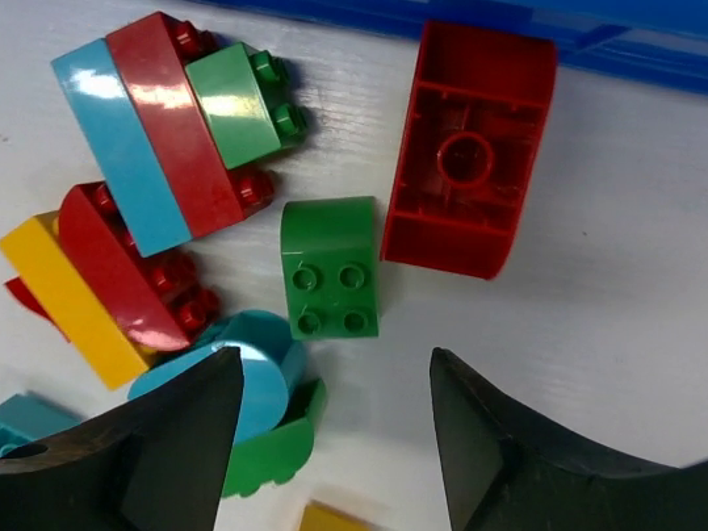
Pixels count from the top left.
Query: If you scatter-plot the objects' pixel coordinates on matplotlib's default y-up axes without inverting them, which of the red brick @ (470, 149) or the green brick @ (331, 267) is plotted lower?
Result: the red brick
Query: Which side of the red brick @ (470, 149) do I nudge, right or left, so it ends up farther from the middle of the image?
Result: left
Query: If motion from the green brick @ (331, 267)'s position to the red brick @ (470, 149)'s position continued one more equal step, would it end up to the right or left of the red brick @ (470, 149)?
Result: right
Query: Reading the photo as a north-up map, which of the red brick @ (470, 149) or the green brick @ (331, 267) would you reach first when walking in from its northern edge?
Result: the red brick
